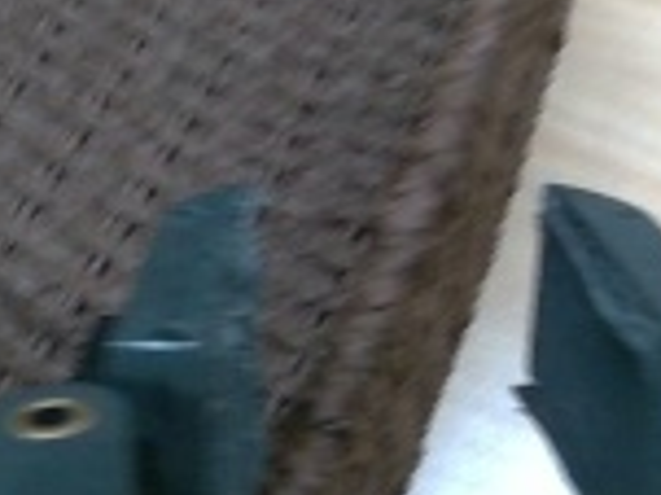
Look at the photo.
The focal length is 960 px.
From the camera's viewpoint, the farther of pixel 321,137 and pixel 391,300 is pixel 321,137.
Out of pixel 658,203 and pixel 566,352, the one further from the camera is pixel 658,203.
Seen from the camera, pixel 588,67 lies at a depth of 265 mm.
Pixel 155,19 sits 267 mm from the camera.
